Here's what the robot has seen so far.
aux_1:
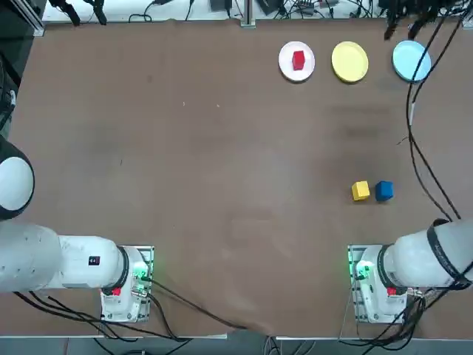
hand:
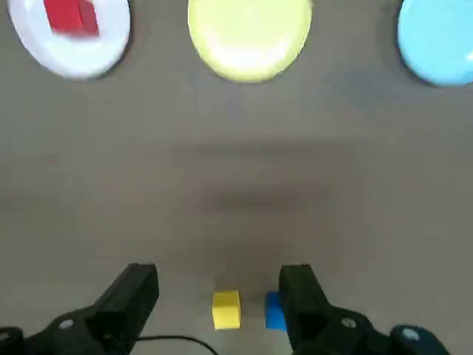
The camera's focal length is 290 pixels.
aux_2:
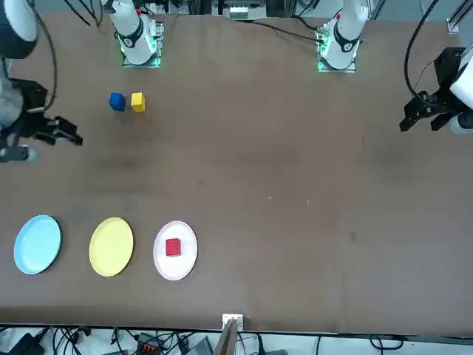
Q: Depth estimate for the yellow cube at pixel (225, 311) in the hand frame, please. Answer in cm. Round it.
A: About 53cm.
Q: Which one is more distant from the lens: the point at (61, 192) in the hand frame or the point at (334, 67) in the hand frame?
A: The point at (61, 192) in the hand frame.
